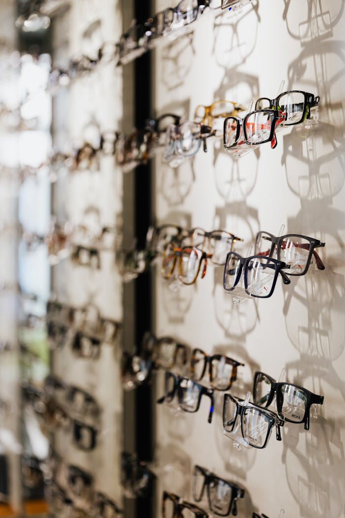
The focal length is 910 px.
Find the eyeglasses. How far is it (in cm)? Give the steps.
Position in the image: (290, 250)
Opposite edges: (255, 240), (323, 262)
Size in pixels = √((323 − 255)² + (262 − 240)²) = 71 px
True size ≈ 12.3 cm
Depth = focal length × true size / size in pixels = 910 × 12.3 / 71 = 157.6 cm
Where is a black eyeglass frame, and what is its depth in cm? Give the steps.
Position in the image: (279, 249)
Opposite edges: (256, 237), (324, 265)
Size in pixels = √((324 − 256)² + (265 − 237)²) = 74 px
True size ≈ 12.7 cm
Depth = focal length × true size / size in pixels = 910 × 12.7 / 74 = 156.2 cm
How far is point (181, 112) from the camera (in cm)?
200.4
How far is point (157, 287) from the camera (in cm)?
214.9
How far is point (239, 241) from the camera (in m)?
1.78
